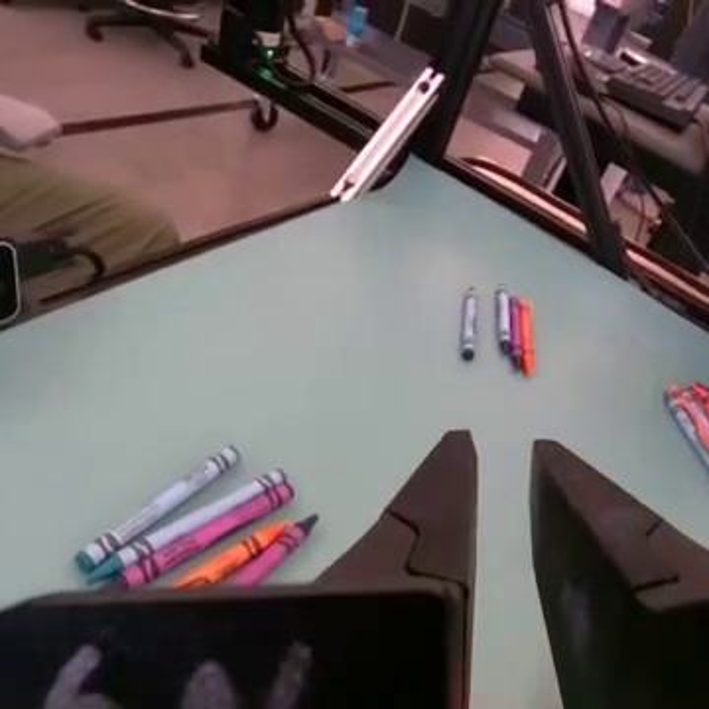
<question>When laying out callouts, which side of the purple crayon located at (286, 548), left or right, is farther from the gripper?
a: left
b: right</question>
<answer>a: left</answer>
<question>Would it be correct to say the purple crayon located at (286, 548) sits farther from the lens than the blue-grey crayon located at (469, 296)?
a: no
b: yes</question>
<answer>a: no</answer>
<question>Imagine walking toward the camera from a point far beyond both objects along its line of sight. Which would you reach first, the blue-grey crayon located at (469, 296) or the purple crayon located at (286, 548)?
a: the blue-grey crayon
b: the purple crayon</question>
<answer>a: the blue-grey crayon</answer>
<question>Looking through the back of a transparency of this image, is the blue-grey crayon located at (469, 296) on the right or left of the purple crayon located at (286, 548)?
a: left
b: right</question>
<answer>a: left</answer>
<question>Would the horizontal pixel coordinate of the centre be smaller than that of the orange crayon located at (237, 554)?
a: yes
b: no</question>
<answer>b: no</answer>
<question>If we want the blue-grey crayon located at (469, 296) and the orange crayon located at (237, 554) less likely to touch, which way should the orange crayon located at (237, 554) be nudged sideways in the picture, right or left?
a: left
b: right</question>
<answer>a: left</answer>
